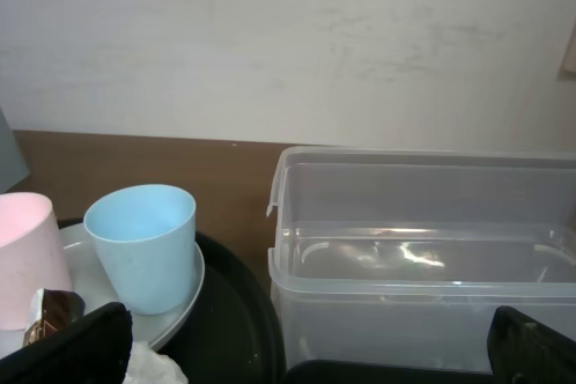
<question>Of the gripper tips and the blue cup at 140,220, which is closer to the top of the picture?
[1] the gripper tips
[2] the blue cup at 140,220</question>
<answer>[2]</answer>
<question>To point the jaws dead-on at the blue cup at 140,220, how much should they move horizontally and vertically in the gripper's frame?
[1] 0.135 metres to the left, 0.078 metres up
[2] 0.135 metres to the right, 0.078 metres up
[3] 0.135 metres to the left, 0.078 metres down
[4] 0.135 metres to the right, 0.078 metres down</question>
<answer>[3]</answer>
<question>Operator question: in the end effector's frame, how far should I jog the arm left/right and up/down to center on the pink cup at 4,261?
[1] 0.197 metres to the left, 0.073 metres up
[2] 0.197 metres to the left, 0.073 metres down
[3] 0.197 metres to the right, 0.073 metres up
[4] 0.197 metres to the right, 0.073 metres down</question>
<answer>[2]</answer>
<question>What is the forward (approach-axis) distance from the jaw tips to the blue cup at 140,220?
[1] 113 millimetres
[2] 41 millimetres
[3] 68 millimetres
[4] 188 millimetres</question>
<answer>[4]</answer>
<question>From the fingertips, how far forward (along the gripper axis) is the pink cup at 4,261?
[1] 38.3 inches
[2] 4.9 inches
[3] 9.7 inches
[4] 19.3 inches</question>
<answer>[2]</answer>
